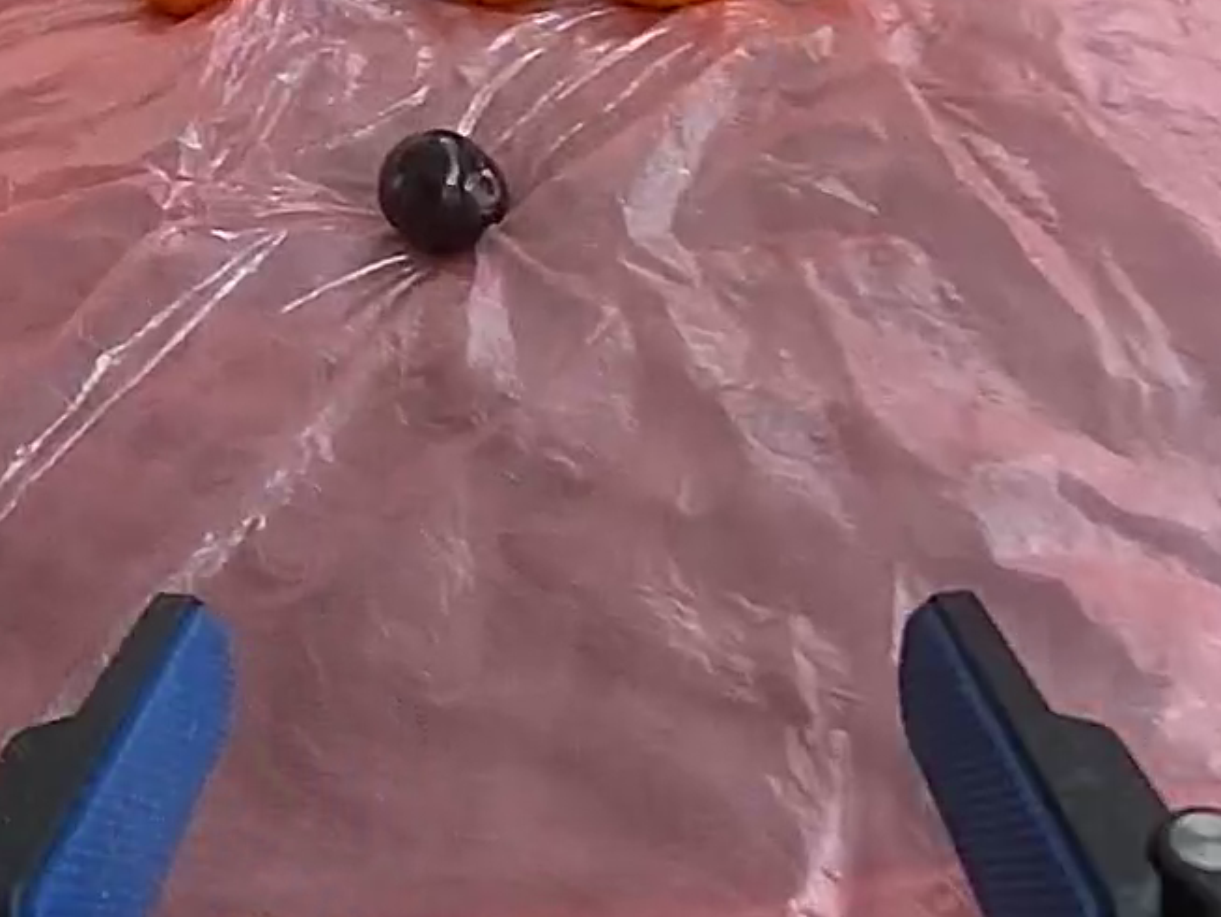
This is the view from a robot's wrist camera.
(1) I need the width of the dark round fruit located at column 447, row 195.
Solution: Probably around 29 millimetres.
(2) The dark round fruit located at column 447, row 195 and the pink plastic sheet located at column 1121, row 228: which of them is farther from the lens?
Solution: The more distant is the dark round fruit.
